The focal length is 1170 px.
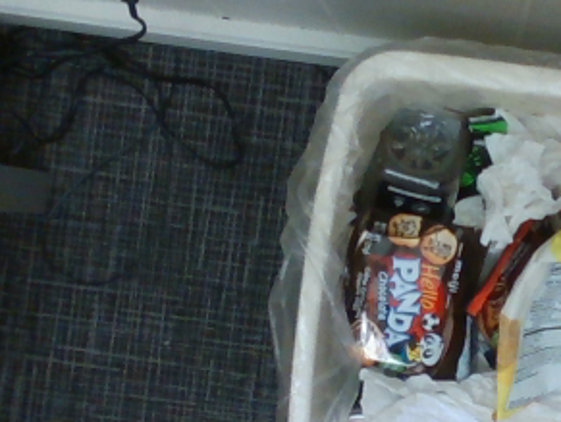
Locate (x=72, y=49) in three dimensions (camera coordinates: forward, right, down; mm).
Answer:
(1158, -198, -155)

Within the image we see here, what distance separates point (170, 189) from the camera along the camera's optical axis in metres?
1.144

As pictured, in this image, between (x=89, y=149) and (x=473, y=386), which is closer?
(x=473, y=386)

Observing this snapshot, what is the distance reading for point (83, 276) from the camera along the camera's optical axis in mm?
1156

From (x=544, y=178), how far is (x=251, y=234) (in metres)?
0.409

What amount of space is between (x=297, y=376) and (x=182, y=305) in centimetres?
38.1

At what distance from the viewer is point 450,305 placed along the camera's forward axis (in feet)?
2.596

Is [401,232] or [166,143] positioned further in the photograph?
[166,143]

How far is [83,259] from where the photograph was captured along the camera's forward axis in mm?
1156

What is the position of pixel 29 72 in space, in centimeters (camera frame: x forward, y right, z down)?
(116.6, -23.9, -13.3)

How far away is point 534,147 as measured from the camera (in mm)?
780

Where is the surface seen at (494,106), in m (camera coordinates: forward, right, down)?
(0.795, 0.147, -0.072)

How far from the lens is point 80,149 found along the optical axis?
1157 millimetres

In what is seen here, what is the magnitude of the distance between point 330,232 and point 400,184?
67 mm

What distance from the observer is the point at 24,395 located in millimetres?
1166

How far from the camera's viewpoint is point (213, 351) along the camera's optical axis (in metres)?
1.139

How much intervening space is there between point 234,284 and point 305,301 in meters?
0.369

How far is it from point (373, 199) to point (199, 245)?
36.6 centimetres

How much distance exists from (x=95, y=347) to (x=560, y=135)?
552 mm

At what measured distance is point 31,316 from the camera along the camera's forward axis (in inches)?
45.84

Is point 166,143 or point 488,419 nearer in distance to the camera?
point 488,419
